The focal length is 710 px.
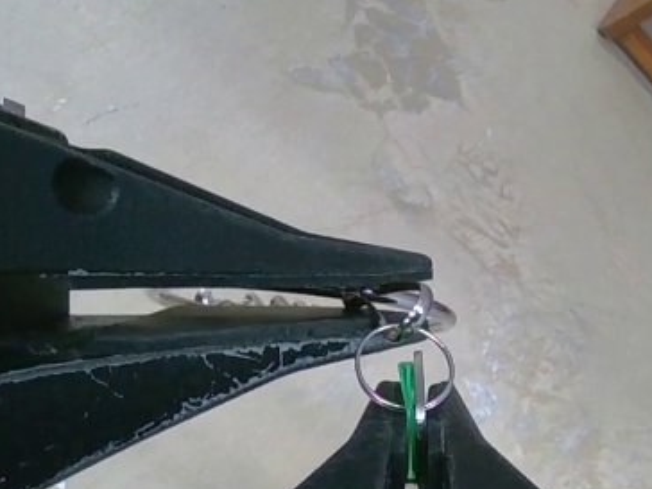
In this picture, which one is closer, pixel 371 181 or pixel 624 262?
pixel 371 181

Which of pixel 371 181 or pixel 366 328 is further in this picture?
pixel 371 181

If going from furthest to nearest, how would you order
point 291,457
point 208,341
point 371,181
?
1. point 371,181
2. point 291,457
3. point 208,341

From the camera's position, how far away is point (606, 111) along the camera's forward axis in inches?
20.10

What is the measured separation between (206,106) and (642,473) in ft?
1.297

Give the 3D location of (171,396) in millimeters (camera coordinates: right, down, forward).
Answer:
(-24, 24, 114)

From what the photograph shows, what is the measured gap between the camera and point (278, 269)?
127 millimetres

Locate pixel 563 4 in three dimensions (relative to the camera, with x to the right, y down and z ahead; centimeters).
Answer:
(17.3, -17.4, 51.1)

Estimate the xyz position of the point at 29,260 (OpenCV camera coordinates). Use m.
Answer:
(-0.038, 0.002, 0.097)

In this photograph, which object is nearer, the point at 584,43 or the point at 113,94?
the point at 113,94

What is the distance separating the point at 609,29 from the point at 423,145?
0.170m

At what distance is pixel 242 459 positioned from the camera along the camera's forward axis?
16.43 inches

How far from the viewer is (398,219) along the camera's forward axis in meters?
0.460

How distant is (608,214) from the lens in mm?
501

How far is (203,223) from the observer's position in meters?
0.118

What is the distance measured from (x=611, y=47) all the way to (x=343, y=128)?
0.223 m

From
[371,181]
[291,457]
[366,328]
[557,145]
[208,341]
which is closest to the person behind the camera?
[208,341]

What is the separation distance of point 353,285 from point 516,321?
35.7cm

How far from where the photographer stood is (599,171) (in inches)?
19.80

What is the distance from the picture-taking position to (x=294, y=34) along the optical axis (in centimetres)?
45.7

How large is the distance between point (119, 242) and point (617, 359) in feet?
1.509

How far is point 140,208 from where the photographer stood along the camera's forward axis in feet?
0.363

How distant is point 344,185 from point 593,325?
20.7cm
